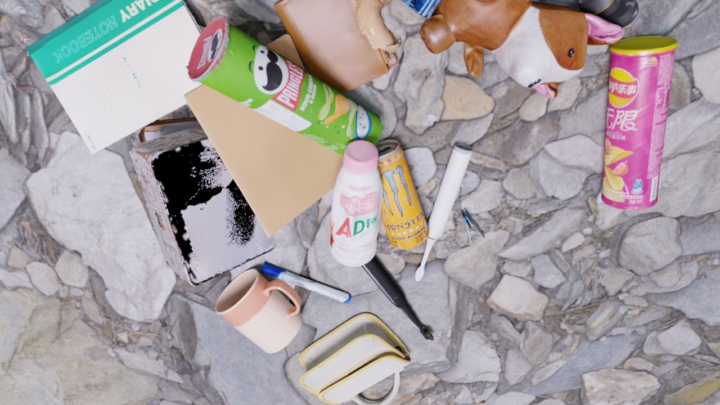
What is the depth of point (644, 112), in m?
0.62
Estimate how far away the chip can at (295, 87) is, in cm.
59.1
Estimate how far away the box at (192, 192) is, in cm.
68.2
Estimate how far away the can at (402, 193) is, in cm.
70.4
